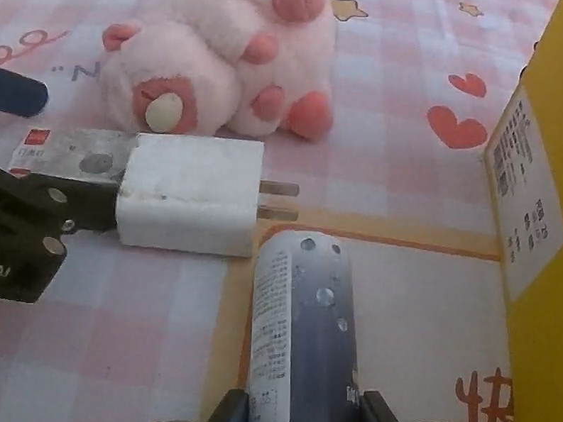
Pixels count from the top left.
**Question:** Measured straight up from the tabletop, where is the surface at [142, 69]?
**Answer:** Approximately 4.4 centimetres

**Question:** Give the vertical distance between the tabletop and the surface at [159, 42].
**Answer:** Approximately 5.2 centimetres

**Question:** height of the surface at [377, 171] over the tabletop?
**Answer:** Approximately 0.0 centimetres

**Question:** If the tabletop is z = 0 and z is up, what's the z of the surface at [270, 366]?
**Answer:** Approximately 4.0 centimetres

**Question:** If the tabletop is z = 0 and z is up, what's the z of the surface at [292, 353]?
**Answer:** Approximately 4.2 centimetres

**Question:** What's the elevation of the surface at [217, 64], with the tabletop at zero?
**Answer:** Approximately 4.6 centimetres

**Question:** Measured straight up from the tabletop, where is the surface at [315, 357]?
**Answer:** Approximately 4.3 centimetres

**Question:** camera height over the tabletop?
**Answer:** Approximately 16.8 centimetres

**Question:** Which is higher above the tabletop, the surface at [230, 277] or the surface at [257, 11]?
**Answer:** The surface at [257, 11]

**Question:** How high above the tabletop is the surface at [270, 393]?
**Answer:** Approximately 4.0 centimetres

